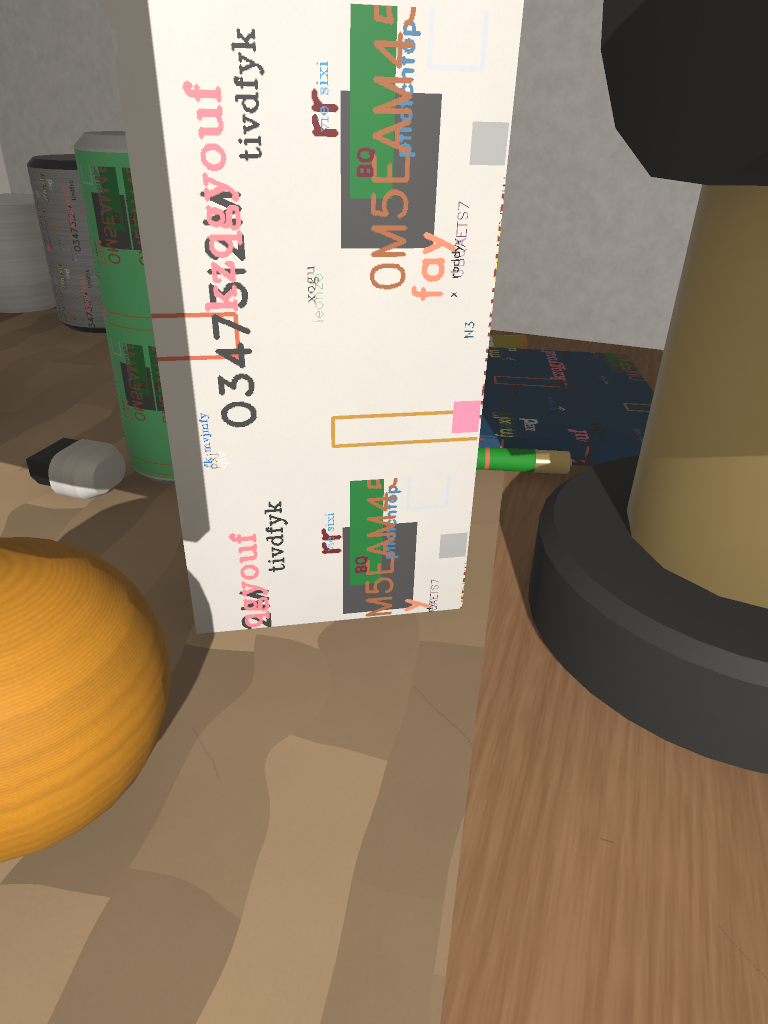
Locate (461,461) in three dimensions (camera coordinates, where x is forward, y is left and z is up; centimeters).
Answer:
(20.4, -2.3, 1.5)

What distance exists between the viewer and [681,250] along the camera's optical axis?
9.129 ft

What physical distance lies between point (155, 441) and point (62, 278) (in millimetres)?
261

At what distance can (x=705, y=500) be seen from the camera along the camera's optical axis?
182 mm

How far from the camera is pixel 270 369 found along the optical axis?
7.10 inches

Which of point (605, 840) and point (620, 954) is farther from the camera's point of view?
point (605, 840)

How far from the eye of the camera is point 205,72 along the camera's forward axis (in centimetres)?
14.6

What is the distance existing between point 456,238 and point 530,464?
0.159m

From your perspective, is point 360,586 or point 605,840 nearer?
point 605,840

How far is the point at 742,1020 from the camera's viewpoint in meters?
0.131

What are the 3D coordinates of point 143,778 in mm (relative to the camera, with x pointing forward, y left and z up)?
(172, 59, -66)

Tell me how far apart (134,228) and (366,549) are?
0.144 meters

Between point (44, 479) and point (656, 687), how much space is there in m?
0.245

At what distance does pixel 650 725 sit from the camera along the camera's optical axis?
185mm

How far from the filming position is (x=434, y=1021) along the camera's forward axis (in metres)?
0.128

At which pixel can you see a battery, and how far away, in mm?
[523,460], 317 mm

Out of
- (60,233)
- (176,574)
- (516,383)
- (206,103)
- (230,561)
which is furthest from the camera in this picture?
(60,233)

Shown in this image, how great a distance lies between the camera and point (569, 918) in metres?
0.147
